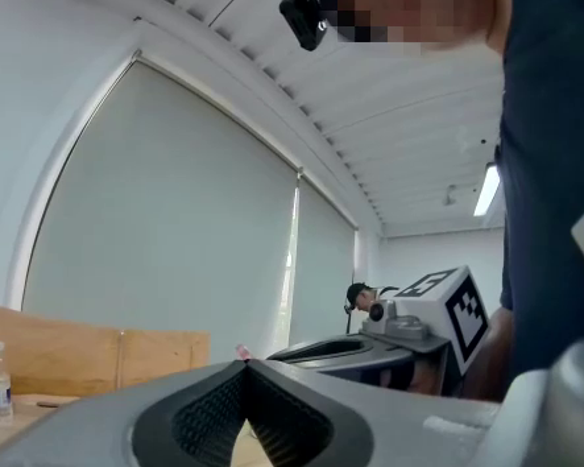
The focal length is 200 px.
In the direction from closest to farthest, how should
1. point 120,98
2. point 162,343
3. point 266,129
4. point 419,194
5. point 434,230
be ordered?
point 162,343, point 120,98, point 266,129, point 419,194, point 434,230

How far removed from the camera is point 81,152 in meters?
0.620

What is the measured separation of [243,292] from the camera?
4.343ft

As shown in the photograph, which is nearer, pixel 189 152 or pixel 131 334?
pixel 131 334

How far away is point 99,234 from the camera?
0.658 meters

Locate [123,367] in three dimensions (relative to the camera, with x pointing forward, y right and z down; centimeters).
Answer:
(46.4, -61.3, 48.7)

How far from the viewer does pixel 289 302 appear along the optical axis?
1734mm

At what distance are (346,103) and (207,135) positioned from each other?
1.373 metres

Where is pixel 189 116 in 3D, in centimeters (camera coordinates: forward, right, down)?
(119.7, -67.1, -84.3)

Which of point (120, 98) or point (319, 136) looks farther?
point (319, 136)

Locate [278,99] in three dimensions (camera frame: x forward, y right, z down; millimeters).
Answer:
(1721, -80, -1244)

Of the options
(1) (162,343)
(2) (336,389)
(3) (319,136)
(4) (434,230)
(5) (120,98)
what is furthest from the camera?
(4) (434,230)

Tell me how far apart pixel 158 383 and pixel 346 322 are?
312.3 centimetres

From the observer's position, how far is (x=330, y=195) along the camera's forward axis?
2696mm

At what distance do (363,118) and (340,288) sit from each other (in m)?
2.080

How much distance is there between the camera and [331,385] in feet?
0.231

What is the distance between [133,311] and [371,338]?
1.032 meters

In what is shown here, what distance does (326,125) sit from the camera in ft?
6.991

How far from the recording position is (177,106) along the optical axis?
112.9 centimetres

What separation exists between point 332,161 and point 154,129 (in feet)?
6.556

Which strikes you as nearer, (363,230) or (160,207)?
(160,207)

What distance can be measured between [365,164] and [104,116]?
107.50 inches

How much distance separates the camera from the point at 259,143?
69.73 inches
